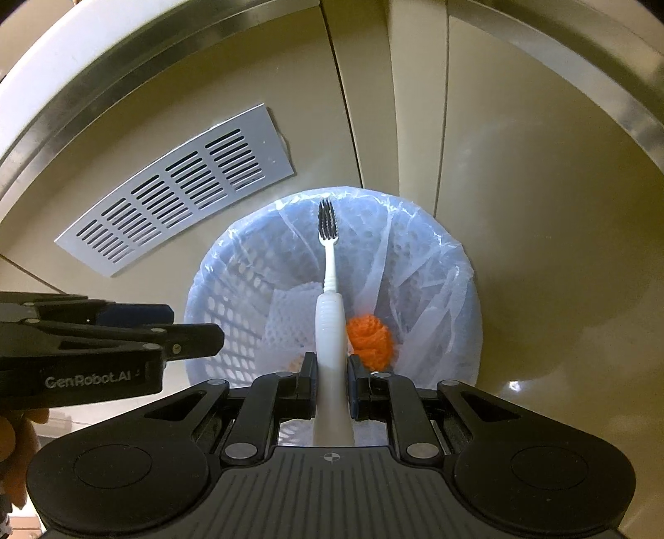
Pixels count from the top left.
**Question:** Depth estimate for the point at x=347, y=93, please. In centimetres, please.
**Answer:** In camera coordinates, the point at x=347, y=93 has a depth of 20.8 cm.

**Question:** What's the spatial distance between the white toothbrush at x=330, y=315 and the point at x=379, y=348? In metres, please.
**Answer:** In the real scene, the white toothbrush at x=330, y=315 and the point at x=379, y=348 are separated by 0.231 m, point to point.

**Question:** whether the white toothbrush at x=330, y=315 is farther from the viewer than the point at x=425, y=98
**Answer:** no

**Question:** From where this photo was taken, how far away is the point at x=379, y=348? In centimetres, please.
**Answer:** The depth of the point at x=379, y=348 is 35.7 cm.

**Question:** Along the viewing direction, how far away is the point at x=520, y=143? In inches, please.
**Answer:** Seen from the camera, the point at x=520, y=143 lies at a depth of 4.6 in.

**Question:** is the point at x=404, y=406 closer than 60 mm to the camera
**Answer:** no

